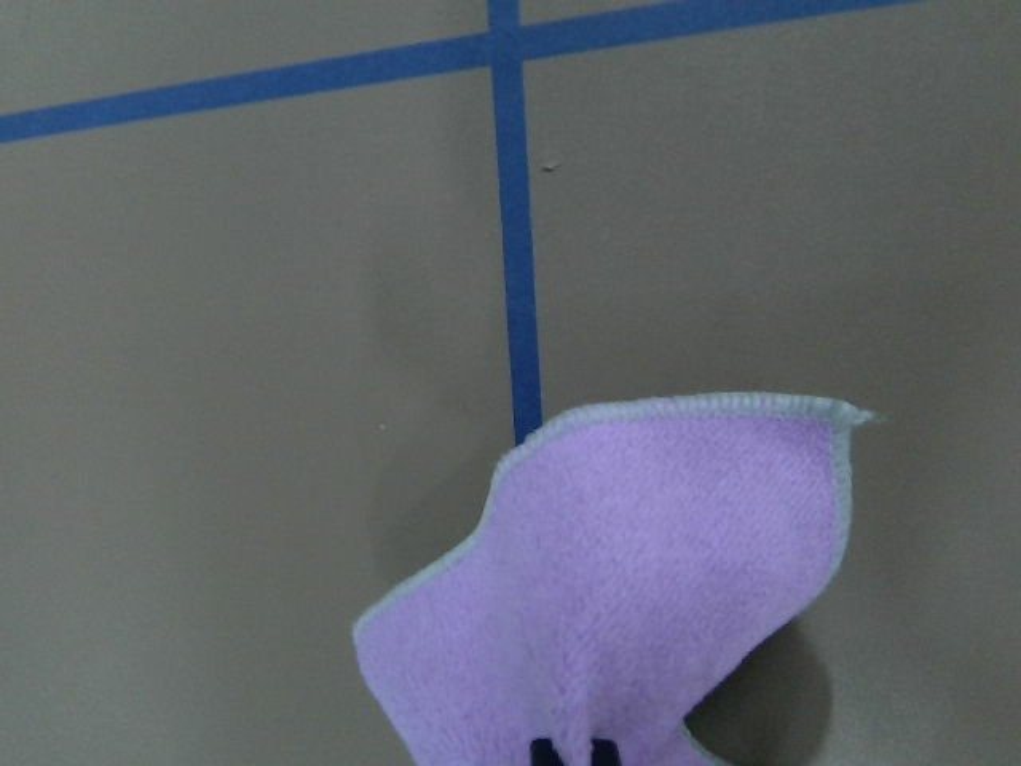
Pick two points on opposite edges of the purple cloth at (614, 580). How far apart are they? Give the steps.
Real size ≈ 11.4 cm
Endpoints: (410, 580), (828, 580)
Size in the image = 828 - 410 = 418 px
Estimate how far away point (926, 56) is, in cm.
20.2
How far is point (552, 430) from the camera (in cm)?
19.9
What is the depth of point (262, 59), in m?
0.25
